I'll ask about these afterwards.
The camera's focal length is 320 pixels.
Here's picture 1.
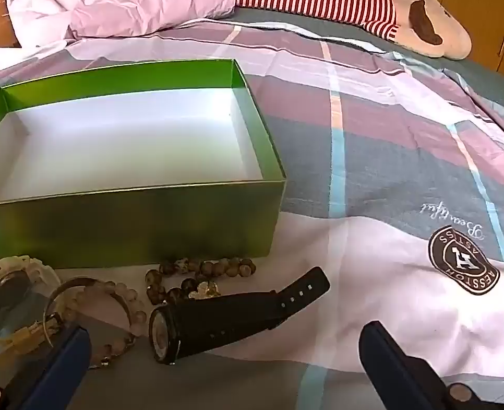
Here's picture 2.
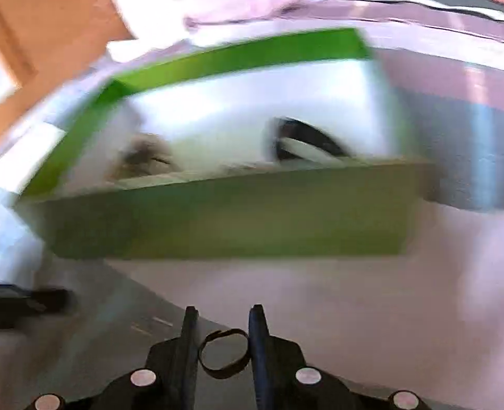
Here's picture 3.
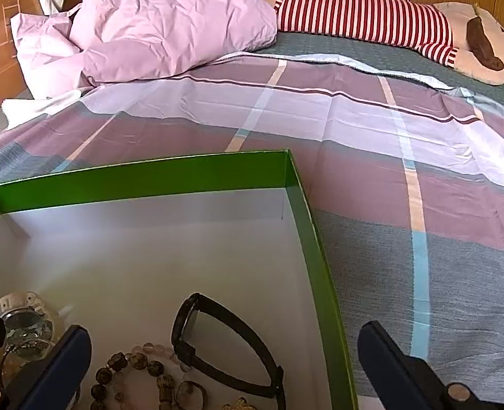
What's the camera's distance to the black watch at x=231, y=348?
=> Approx. 19.5cm.
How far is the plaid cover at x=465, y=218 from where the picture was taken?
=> Approx. 28.2cm.
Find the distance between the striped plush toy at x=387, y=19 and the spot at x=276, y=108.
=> Approx. 60.1cm.
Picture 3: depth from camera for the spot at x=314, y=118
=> Approx. 42.5cm.
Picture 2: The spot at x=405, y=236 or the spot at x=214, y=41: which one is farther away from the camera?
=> The spot at x=214, y=41.
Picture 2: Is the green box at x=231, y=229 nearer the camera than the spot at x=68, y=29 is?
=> Yes.
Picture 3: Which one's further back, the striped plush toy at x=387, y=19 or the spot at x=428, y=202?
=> The striped plush toy at x=387, y=19.
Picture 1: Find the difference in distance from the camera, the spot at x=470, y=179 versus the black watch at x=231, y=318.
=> Approx. 17.9cm.
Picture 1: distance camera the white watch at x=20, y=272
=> Approx. 17.0cm.
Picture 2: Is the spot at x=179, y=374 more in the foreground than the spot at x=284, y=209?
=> Yes.
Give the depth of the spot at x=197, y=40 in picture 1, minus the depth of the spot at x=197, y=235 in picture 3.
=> 32.0cm.
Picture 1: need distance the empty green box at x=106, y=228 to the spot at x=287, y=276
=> Approx. 12.7cm.
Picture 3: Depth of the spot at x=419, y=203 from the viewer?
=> Approx. 29.8cm.
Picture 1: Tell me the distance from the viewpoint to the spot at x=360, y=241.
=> Approx. 25.3cm.
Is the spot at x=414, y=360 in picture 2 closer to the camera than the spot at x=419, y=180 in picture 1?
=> Yes.
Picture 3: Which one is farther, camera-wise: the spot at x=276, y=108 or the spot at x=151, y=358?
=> The spot at x=276, y=108.
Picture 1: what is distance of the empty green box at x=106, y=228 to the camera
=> Approx. 18.2cm.
